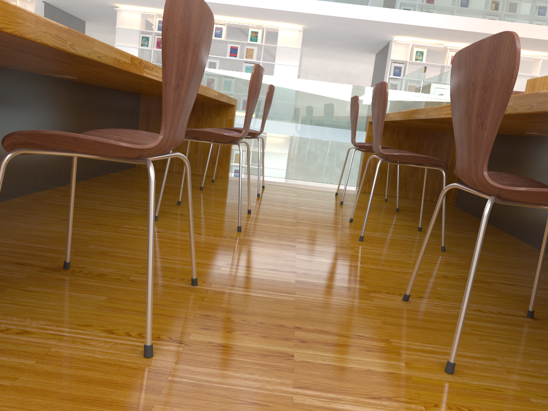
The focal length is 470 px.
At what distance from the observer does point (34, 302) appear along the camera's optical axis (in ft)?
3.54

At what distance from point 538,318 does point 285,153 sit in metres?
2.61

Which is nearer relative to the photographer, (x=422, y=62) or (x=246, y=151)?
(x=246, y=151)

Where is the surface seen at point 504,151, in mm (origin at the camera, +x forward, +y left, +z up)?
(2890, -1403, 331)

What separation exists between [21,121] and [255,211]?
1158 millimetres

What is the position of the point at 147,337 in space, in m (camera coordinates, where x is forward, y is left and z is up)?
(0.90, 0.24, -0.25)

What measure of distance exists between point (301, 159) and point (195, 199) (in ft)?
4.58

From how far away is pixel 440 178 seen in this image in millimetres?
3746

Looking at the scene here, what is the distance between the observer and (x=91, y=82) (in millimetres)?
2460

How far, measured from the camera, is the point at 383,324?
120 cm

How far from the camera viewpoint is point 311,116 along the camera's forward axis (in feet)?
12.3

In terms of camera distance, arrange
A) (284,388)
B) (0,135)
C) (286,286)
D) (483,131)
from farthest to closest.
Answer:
(0,135), (286,286), (483,131), (284,388)

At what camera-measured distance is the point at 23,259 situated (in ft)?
4.42

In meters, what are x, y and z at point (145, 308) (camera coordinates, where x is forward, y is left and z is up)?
(1.12, 0.30, -0.24)

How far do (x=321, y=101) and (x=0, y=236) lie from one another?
8.80 feet

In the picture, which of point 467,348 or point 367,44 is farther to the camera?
point 367,44

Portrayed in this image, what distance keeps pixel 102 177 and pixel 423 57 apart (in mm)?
7876

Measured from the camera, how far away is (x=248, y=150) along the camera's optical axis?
2.29 metres

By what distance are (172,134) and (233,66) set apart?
11.0m

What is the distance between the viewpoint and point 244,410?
773 millimetres

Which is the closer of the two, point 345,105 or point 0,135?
point 0,135

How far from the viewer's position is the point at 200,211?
2318 mm

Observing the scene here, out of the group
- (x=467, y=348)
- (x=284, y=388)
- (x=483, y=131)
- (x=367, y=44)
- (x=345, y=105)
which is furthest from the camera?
(x=367, y=44)
